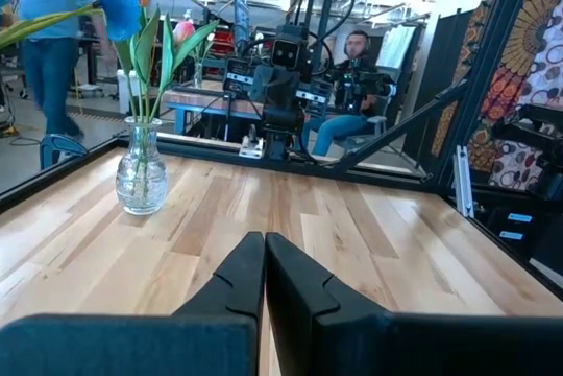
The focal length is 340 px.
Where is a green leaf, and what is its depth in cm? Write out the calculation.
Position in the image: (199, 36)
Edge pixels: (174, 60), (212, 22)
Size in the image = sqrt((212 - 174)^2 + (60 - 22)^2) = 54 px
Real size: about 7.4 cm
Distance from the camera = focal length * real size / size in the image = 340 * 7.4 / 54 = 46.6 cm
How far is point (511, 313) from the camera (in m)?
0.38
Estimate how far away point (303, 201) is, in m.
0.61
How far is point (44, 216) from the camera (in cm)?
45.8
